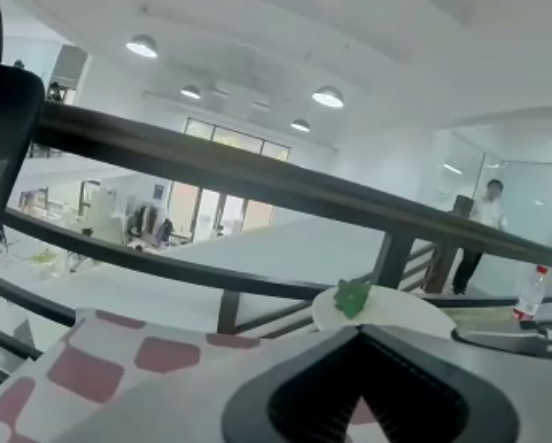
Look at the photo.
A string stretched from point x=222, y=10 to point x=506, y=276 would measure 23.2 ft.
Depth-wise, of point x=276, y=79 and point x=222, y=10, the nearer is point x=222, y=10.
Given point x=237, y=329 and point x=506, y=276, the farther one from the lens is point x=506, y=276.
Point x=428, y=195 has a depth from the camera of 10.6 ft.
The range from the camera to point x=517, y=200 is 9.5 ft.
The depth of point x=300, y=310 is 7.4 ft.
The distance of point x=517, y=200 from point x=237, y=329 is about 15.8 ft.
